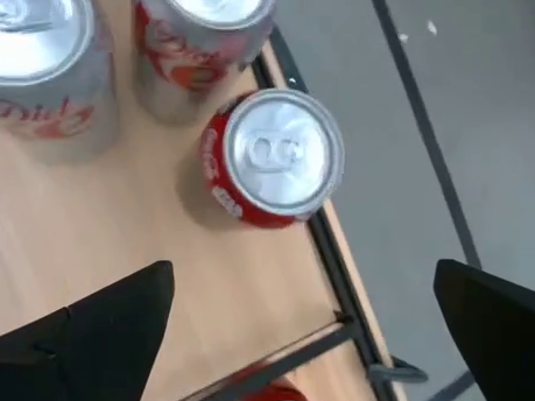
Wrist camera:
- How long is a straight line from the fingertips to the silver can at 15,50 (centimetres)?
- 12.6 centimeters.
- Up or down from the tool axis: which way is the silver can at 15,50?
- Up.
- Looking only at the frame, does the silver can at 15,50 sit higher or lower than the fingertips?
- Higher.
